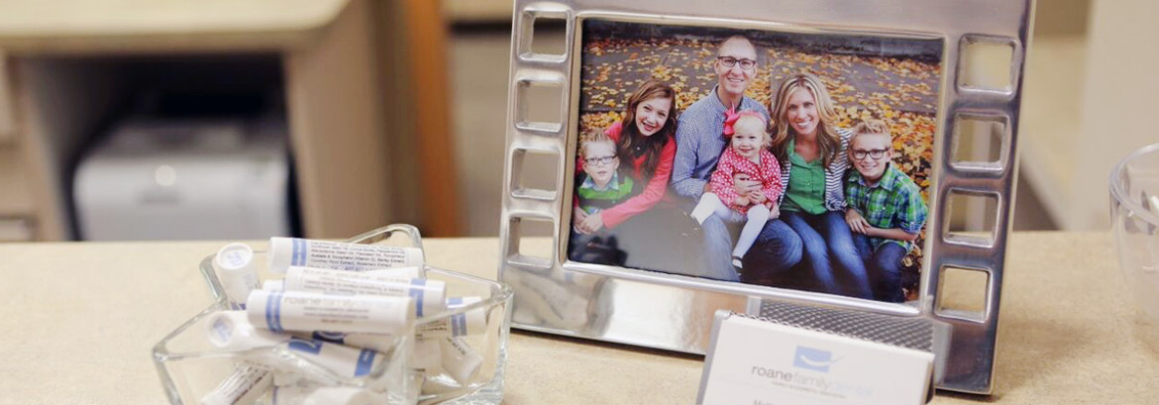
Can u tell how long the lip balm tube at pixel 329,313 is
roughly 70 mm
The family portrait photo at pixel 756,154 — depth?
roughly 759 mm
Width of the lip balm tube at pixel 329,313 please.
roughly 14 mm
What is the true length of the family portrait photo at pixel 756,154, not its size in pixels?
roughly 161 mm
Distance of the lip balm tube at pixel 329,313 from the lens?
roughly 686 mm
